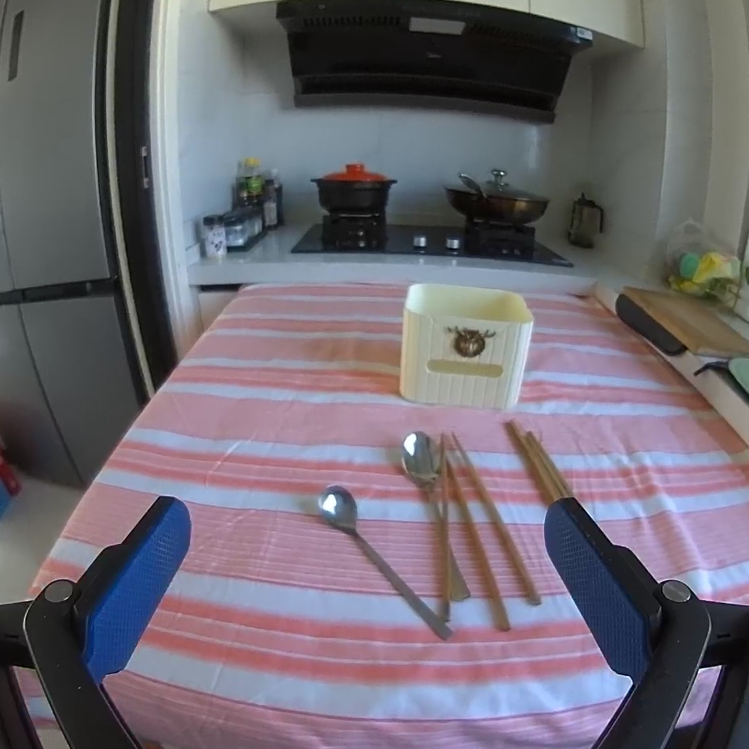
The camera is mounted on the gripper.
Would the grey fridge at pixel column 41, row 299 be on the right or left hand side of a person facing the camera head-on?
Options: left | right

right

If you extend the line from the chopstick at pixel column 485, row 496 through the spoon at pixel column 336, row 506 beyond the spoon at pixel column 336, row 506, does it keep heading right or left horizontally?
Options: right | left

left

